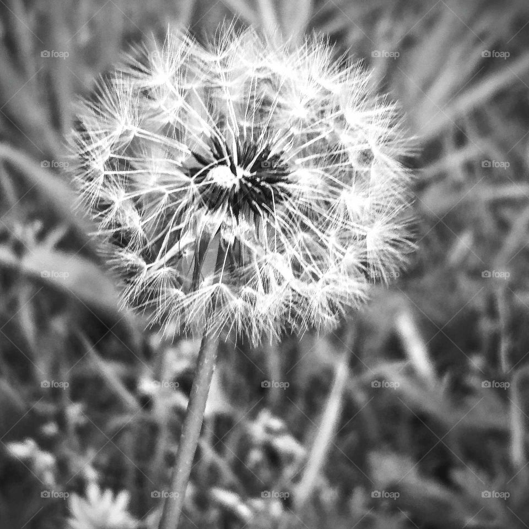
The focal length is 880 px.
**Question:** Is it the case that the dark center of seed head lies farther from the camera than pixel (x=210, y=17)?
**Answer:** no

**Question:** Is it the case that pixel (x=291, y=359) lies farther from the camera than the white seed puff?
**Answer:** yes

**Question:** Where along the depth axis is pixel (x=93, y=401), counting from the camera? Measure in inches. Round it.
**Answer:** Looks like 5 inches.

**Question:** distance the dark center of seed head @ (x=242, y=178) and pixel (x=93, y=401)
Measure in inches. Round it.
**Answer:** My estimate is 2 inches.

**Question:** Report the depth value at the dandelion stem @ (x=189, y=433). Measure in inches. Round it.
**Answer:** It's 5 inches away.

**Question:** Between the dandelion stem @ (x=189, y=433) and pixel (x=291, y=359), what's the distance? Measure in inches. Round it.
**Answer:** That's roughly 1 inch.

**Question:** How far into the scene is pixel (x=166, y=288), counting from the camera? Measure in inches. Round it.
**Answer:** It's 5 inches away.

